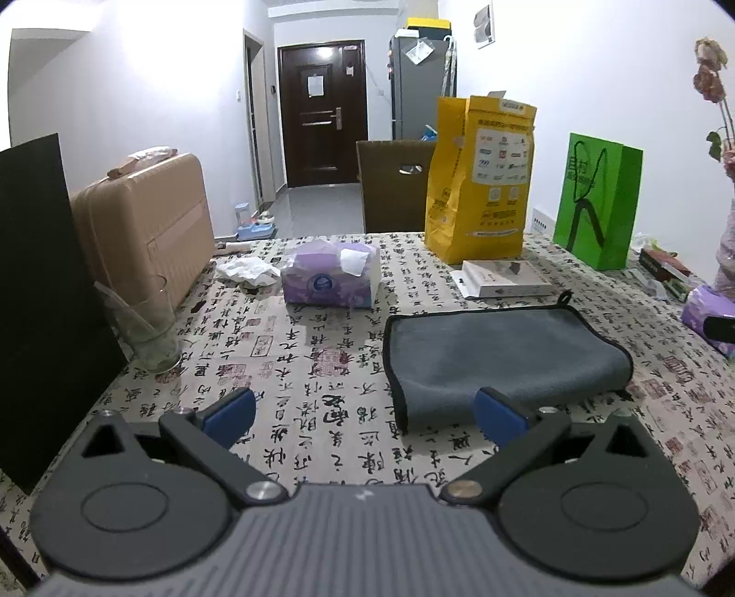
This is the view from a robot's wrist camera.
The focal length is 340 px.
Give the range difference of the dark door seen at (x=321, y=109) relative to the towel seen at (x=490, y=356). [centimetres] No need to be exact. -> 371
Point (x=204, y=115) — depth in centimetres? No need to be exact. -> 221
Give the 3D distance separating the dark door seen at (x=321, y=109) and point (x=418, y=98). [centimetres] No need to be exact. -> 198
